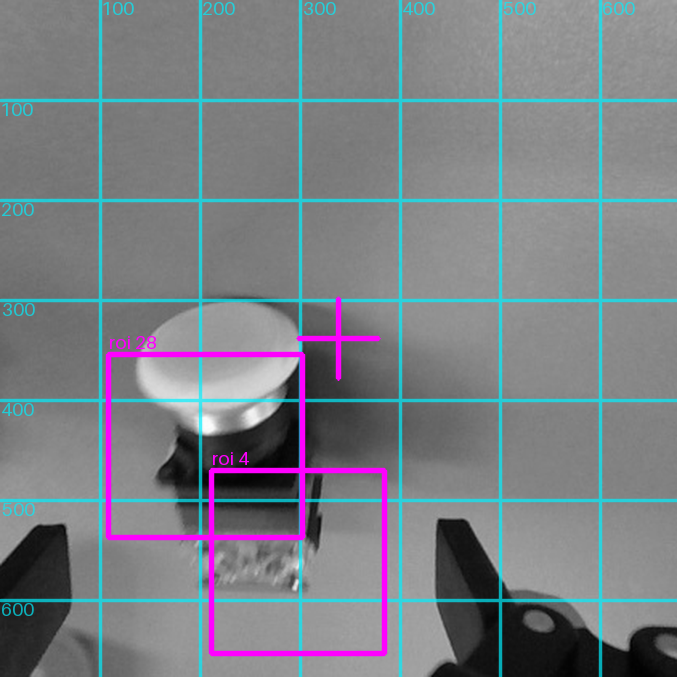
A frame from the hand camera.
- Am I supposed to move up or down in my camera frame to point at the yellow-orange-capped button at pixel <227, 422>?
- up
